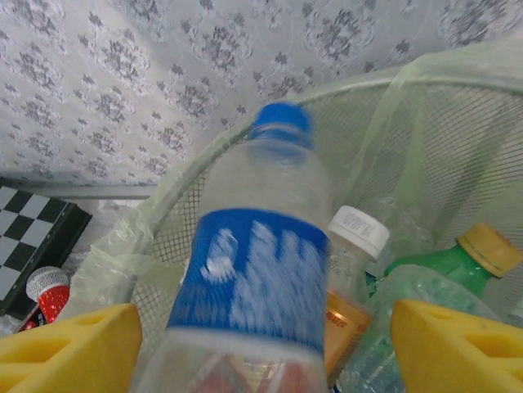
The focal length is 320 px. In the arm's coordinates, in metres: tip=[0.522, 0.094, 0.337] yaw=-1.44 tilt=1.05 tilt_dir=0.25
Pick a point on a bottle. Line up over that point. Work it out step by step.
Bottle: at (246, 325)
Going straight down, the gripper lands at: (266, 317)
Offset right in the picture ≈ -0.004 m
Offset up in the picture ≈ -0.003 m
Picture right, in the arm's axes = (cos(yaw), sin(yaw)) = (cos(-1.44), sin(-1.44)) = (0.130, -0.991)
Picture up, in the arm's axes = (-sin(yaw), cos(yaw)) = (0.991, 0.130)
Move = offset right * picture right + offset up * picture up = -0.004 * (0.130, -0.991) + (-0.003) * (0.991, 0.130) = (-0.003, 0.004) m
New position = tip + move = (0.522, 0.094) + (-0.003, 0.004) = (0.519, 0.098) m
Length of the move = sqrt((-0.003)^2 + 0.004^2) = 0.005 m
Lined up before moving (within 0.02 m)? 0.005 < 0.02, so yes
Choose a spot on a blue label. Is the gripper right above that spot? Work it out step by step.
Blue label: at (255, 282)
Going straight down, the gripper lands at: (266, 317)
Offset right in the picture ≈ -0.002 m
Offset up in the picture ≈ 0.008 m
Picture right, in the arm's axes = (cos(yaw), sin(yaw)) = (cos(-1.44), sin(-1.44)) = (0.130, -0.991)
Picture up, in the arm's axes = (-sin(yaw), cos(yaw)) = (0.991, 0.130)
Move = offset right * picture right + offset up * picture up = -0.002 * (0.130, -0.991) + 0.008 * (0.991, 0.130) = (0.008, 0.003) m
New position = tip + move = (0.522, 0.094) + (0.008, 0.003) = (0.530, 0.097) m
Length of the move = sqrt(0.008^2 + 0.003^2) = 0.009 m
Lined up (within 0.02 m)? 0.009 < 0.02, so yes
